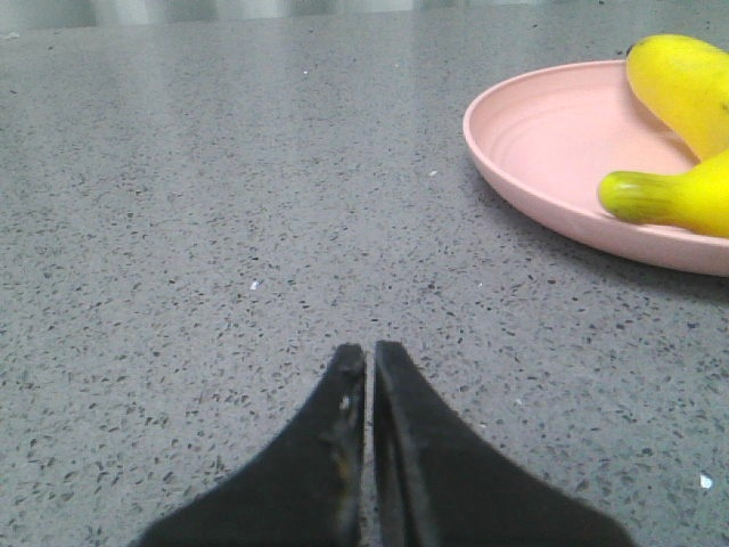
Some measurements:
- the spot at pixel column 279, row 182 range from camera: 11.6 inches
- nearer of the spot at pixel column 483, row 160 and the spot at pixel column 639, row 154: the spot at pixel column 483, row 160
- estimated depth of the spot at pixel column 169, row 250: 9.7 inches
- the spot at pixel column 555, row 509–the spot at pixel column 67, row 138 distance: 14.9 inches
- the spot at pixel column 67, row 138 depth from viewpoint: 14.1 inches
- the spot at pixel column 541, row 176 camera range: 11.0 inches
